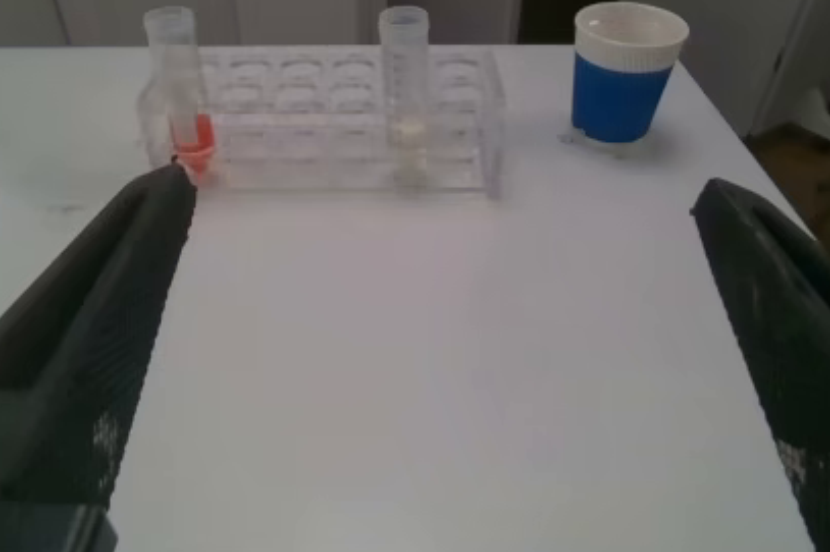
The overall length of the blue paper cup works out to 10 cm.
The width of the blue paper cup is 6 cm.
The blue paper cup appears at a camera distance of 45 cm.
